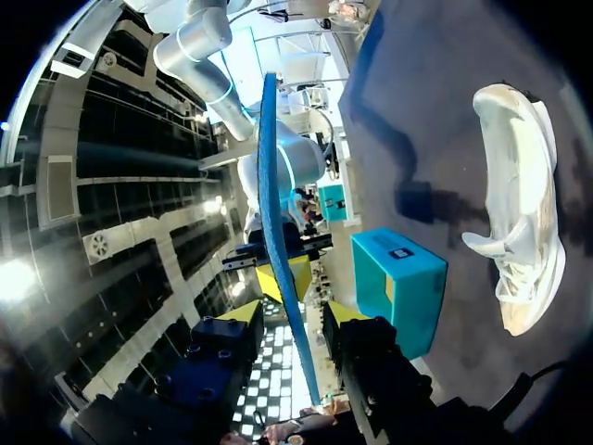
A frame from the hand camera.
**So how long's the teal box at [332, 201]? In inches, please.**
10.9 in.

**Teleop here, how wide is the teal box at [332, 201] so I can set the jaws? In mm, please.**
184 mm.

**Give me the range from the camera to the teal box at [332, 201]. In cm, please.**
150.3 cm.

